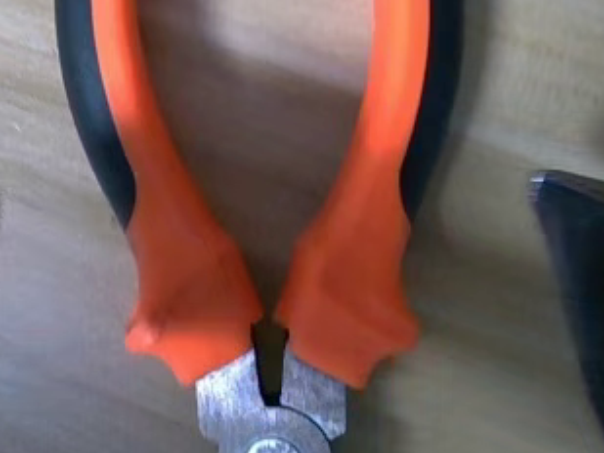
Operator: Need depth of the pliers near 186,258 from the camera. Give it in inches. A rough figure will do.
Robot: It's 4 inches away.
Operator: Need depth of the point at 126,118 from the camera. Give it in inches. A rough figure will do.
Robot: It's 4 inches away.
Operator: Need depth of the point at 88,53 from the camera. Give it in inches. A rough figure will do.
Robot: It's 4 inches away.
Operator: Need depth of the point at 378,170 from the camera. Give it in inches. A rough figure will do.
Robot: It's 5 inches away.
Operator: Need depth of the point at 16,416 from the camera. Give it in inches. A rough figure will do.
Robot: It's 5 inches away.
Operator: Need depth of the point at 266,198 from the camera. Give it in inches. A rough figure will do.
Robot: It's 5 inches away.
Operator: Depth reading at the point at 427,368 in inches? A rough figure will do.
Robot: The depth is 5 inches.
